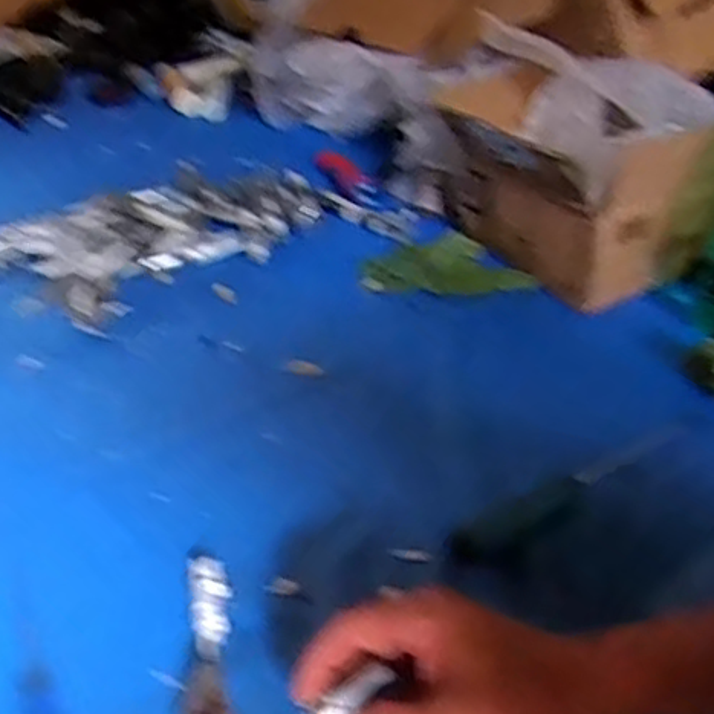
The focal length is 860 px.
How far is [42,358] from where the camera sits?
0.745 metres

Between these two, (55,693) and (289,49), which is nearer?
(55,693)

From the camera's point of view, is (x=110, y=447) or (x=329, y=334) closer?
(x=110, y=447)

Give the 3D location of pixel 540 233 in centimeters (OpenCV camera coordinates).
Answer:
(16.6, -11.3, 78.0)

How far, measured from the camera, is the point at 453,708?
41.6cm

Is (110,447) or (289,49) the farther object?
(289,49)

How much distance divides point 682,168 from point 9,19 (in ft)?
3.996

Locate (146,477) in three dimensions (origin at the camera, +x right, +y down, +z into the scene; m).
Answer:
(-0.157, 0.090, 0.636)

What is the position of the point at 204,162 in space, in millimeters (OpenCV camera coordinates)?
(-191, -242, 1058)

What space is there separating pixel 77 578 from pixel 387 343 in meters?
0.313

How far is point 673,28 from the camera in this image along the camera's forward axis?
2.962ft

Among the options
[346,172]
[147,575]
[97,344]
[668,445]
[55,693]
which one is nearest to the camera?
[55,693]

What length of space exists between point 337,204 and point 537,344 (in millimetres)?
336

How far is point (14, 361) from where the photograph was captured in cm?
74.4

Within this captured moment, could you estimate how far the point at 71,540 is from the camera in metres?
0.586

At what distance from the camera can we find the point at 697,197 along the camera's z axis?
737 mm

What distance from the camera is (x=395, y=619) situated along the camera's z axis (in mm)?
447

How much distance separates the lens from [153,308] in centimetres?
79.7

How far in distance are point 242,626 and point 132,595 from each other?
83 mm

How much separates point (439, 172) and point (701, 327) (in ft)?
1.054

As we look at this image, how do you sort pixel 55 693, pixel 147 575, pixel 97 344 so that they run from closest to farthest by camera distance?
1. pixel 55 693
2. pixel 147 575
3. pixel 97 344

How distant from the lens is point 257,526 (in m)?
0.597

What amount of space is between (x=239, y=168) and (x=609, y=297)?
0.487m
